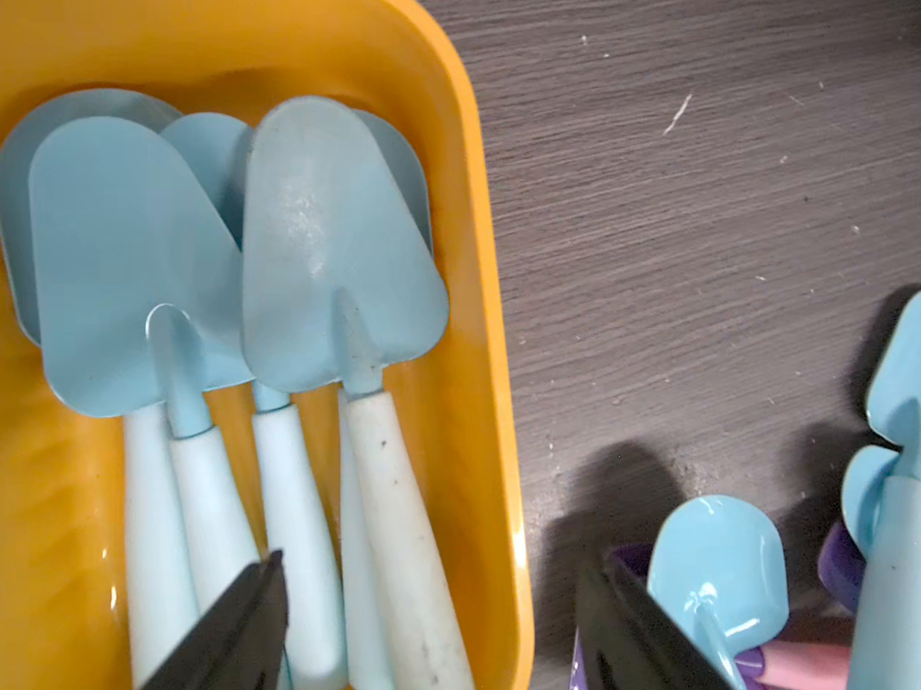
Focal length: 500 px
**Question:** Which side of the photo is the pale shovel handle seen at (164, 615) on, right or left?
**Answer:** left

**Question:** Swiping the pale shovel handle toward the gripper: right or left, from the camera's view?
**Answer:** right

